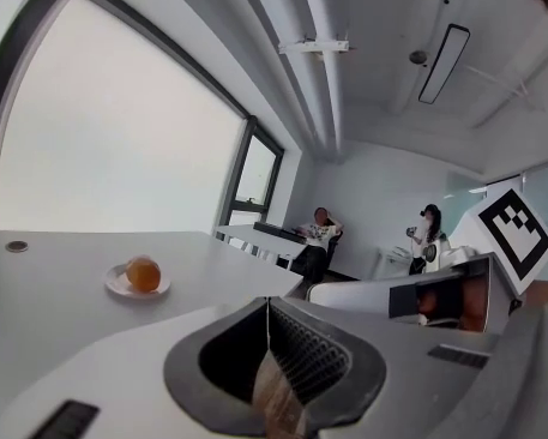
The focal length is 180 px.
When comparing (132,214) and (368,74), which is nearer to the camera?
(132,214)

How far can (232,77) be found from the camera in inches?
39.48

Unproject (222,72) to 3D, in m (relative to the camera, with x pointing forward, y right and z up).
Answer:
(0.967, -0.342, 0.985)

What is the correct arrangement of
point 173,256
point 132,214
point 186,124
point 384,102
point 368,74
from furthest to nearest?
point 384,102, point 368,74, point 186,124, point 132,214, point 173,256

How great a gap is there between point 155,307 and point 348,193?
317.9cm

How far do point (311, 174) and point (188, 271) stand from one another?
292.4 centimetres

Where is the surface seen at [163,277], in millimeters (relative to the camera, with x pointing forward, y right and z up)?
(400, -273, -149)

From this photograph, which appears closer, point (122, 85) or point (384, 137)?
point (122, 85)

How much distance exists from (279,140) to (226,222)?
48.66 inches

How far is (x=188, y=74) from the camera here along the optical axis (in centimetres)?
92.5

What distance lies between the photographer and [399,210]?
2.723 m

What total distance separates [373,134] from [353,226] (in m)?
1.716

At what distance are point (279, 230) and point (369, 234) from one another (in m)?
2.095

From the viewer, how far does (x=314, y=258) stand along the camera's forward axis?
7.737ft

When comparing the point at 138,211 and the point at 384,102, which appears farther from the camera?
the point at 384,102

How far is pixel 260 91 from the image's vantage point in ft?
3.726

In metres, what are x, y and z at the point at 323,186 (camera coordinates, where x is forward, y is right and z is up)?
(3.166, 0.889, 0.589)

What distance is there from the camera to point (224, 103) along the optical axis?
1.313 meters

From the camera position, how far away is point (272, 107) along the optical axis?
1.349 m

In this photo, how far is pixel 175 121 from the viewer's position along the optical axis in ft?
3.245

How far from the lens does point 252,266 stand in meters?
0.686

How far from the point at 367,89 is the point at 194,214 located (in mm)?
3209

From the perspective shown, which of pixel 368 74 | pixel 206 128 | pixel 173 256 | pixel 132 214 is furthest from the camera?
pixel 368 74
